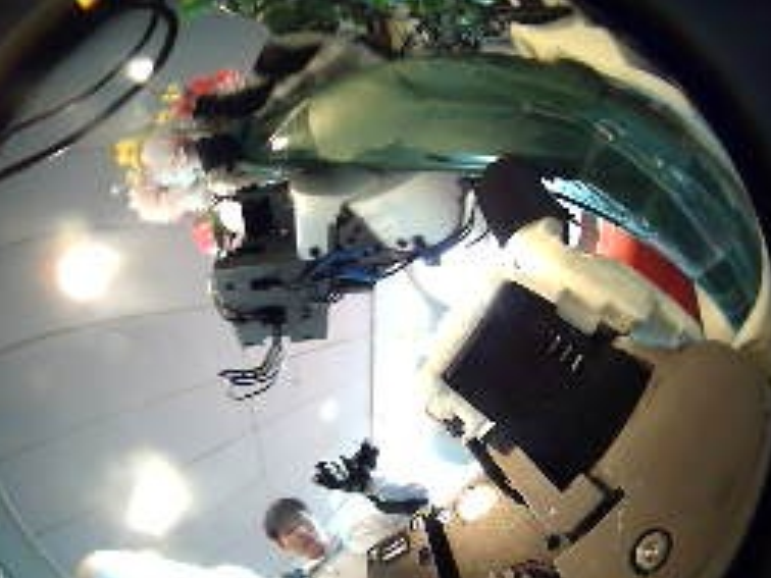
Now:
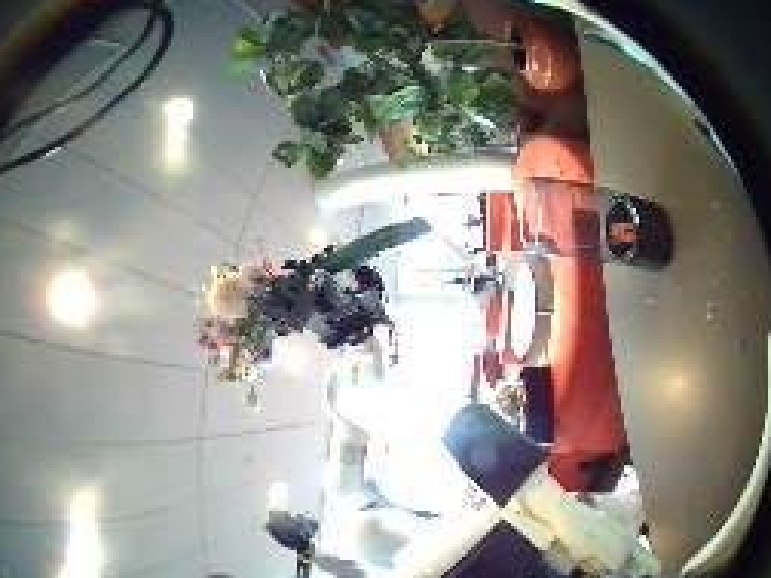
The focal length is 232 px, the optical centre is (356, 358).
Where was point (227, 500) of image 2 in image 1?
[280, 426]
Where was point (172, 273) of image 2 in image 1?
[181, 215]
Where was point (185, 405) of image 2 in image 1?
[223, 342]
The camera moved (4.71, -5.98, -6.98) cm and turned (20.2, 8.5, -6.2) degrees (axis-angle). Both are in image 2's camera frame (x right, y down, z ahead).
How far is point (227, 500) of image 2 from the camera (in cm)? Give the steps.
Match in image 1: (280, 426)
Lens distortion: too large to triangulate
Depth by eye ≈ 185.8 cm
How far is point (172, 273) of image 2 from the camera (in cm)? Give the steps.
Match in image 1: (181, 215)
Lens distortion: too large to triangulate
Depth by eye ≈ 136.9 cm
